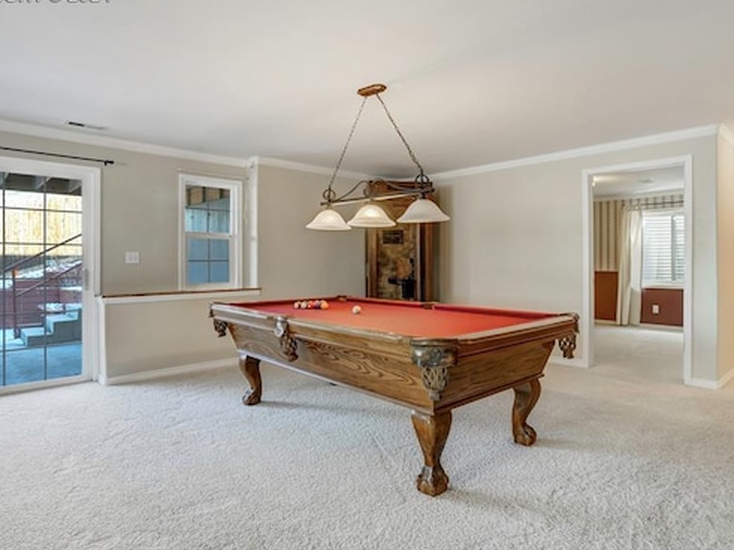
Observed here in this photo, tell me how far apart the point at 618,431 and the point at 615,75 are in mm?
2286

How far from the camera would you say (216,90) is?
320 cm

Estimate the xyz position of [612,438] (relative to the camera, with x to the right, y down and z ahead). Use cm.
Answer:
(155, 103, 276)

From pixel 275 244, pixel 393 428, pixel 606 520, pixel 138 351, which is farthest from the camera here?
pixel 275 244

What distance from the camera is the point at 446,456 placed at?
2.61 metres

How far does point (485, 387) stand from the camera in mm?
2383

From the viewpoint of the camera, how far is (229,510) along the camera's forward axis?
2147mm

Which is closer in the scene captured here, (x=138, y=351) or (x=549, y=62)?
(x=549, y=62)

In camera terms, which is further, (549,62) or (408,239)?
(408,239)

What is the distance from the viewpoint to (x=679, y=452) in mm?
2526

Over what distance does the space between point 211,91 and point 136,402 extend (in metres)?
2.46

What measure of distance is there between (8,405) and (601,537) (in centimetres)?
423

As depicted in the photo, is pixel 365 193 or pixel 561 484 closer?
pixel 561 484

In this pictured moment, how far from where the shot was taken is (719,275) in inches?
147

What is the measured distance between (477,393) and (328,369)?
97cm

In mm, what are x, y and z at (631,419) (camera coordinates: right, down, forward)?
(1877, 1021, 3086)

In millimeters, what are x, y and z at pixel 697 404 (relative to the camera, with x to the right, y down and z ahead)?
(2575, 1007, 3347)

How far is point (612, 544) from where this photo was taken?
1.75 metres

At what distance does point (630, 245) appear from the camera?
7539 mm

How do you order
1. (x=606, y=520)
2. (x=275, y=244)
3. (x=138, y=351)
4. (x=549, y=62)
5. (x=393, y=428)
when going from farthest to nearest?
(x=275, y=244)
(x=138, y=351)
(x=393, y=428)
(x=549, y=62)
(x=606, y=520)

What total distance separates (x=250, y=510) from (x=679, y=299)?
7444 mm

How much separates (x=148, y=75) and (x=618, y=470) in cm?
360

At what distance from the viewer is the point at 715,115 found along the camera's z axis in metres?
3.40
